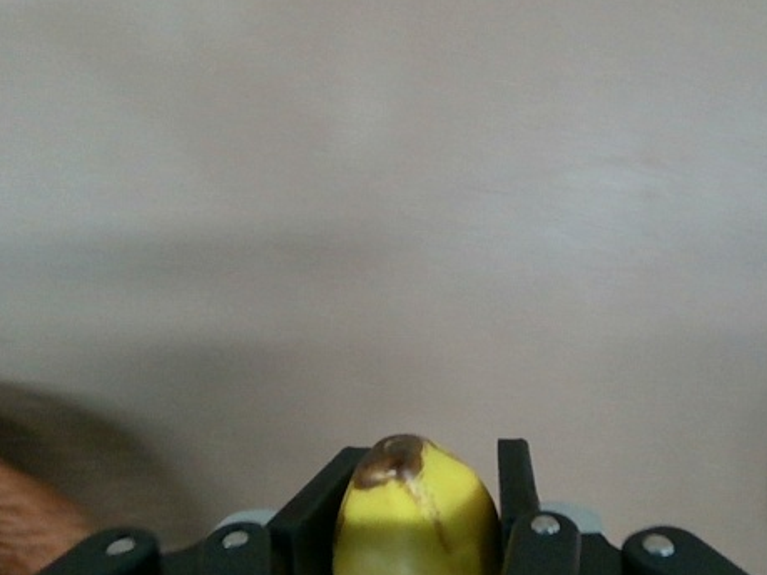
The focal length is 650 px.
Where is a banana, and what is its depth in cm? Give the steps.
Pixel: (418, 537)
Edges: (336, 535), (498, 535)
Span in pixels = 498 - 336 = 162 px
Real span ~ 3.1 cm
Depth = focal length * real span / span in pixels = 650 * 3.1 / 162 = 12.4 cm
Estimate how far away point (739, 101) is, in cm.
40.5
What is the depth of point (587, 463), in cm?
39.5
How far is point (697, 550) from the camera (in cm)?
10.7
